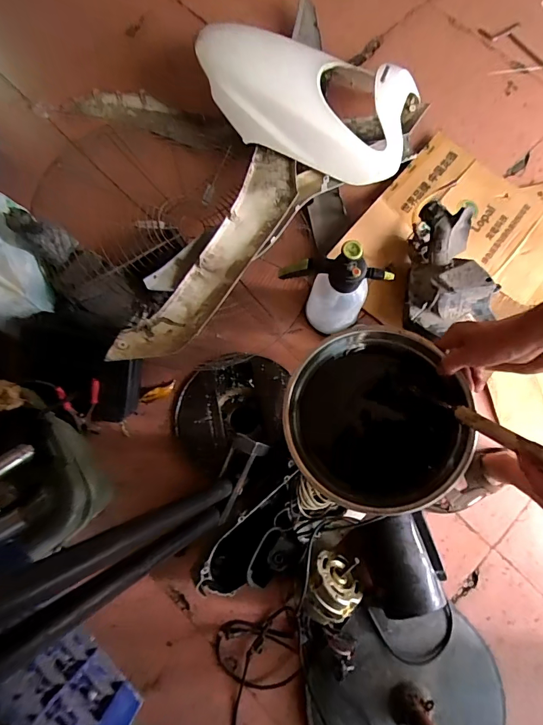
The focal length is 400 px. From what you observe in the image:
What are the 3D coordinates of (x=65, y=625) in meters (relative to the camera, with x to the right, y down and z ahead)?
(-0.195, 0.250, 0.383)

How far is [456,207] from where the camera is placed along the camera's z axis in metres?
1.090

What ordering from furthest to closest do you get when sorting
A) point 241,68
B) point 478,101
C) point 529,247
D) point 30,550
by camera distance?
point 478,101 > point 529,247 > point 241,68 > point 30,550

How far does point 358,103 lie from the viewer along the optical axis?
47.52 inches

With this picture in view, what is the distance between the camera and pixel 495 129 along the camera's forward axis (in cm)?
117.4

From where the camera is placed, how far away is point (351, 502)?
0.520m

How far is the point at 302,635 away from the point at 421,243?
3.047ft

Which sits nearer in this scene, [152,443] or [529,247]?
[152,443]

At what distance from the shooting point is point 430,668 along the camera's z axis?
2.707 feet

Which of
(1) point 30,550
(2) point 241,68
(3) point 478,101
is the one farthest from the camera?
(3) point 478,101

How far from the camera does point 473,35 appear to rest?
1.306 metres

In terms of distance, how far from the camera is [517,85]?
3.995 feet

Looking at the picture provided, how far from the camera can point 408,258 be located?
3.480ft

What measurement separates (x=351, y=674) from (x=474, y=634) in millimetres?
276

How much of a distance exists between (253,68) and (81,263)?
61.6 centimetres

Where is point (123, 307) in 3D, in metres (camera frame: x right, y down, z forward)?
(-0.346, -0.129, 0.942)

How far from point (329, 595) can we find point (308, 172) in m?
0.959

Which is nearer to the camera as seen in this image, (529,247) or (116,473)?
(116,473)

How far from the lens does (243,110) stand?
3.180 feet

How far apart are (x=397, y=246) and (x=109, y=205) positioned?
74.7cm

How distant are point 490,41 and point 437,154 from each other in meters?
0.545

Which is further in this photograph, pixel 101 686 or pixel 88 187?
pixel 88 187

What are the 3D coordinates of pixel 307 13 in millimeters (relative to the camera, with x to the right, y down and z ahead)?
(101, -970, 1124)
